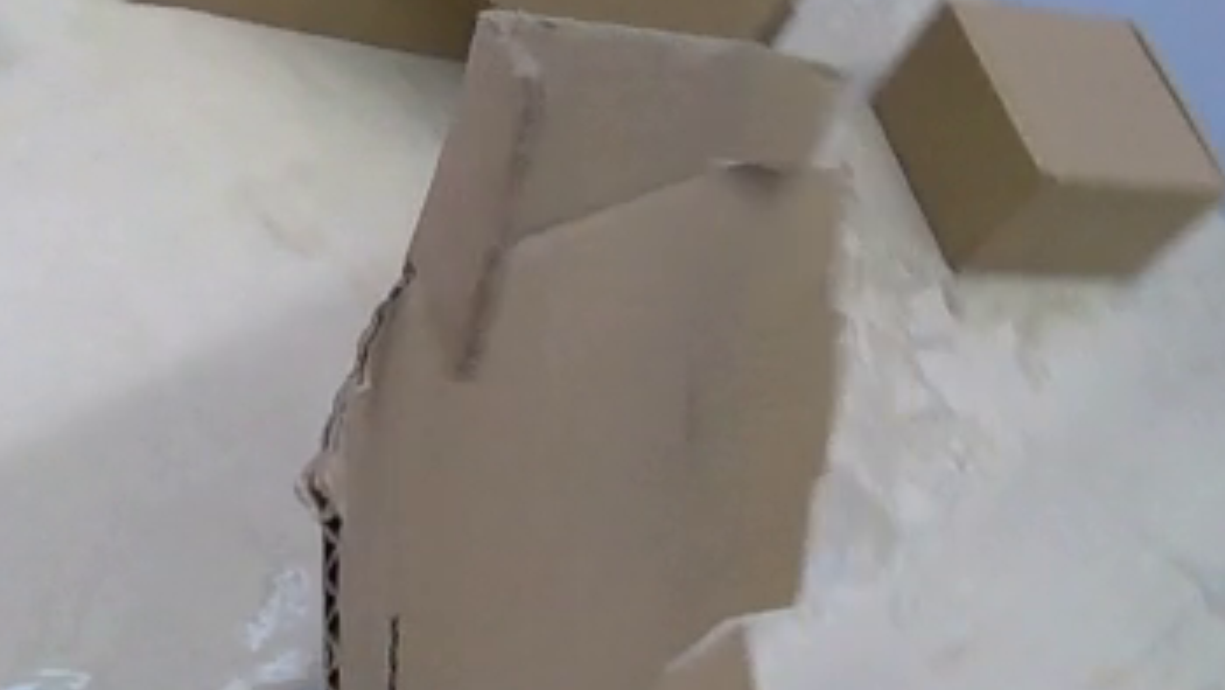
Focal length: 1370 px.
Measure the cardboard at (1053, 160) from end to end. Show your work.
Real size ≈ 14.4 cm
Edge pixels: (958, 2), (1122, 275)
Apparent size = √((1122 − 958)² + (275 − 2)²) = 318 px
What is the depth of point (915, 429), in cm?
53.4
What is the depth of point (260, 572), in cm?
41.3
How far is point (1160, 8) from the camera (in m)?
0.704
